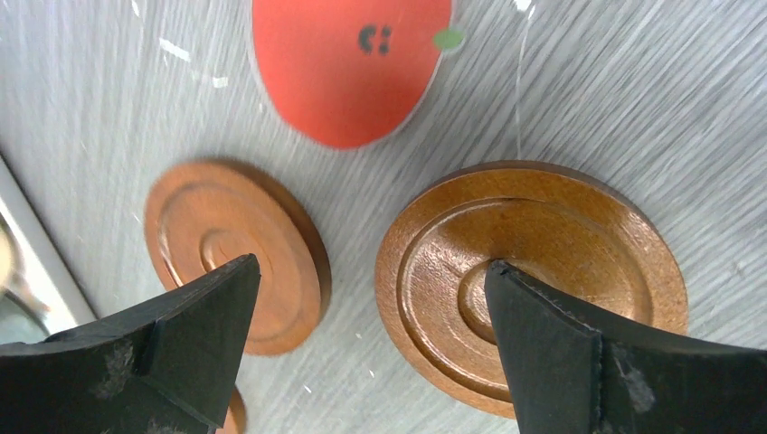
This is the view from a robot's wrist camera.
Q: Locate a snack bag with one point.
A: no snack bag visible
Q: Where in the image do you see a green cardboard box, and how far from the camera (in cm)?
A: not visible
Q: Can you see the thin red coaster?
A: yes
